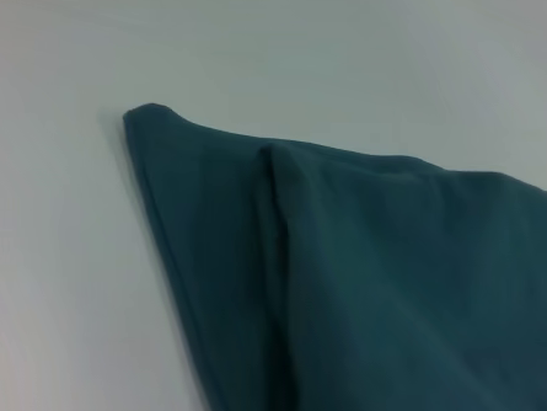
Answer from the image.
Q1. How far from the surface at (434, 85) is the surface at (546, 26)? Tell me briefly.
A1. Around 33.8 cm, point to point.

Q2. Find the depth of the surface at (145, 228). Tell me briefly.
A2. I'd say 29.6 cm.

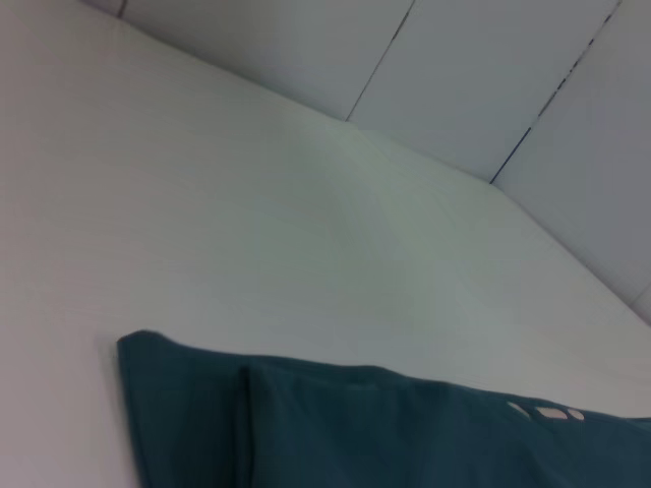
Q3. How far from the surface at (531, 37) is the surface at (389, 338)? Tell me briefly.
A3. Around 82.6 cm, point to point.

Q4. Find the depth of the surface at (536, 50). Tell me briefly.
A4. I'd say 112.5 cm.

